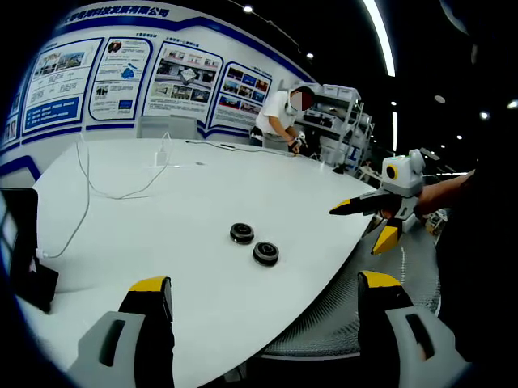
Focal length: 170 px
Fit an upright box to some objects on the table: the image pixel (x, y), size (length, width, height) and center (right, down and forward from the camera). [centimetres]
black round roller: [265, 253], [4.1, 3.5, 2.1], [1.0, 10.1, 26.8] cm

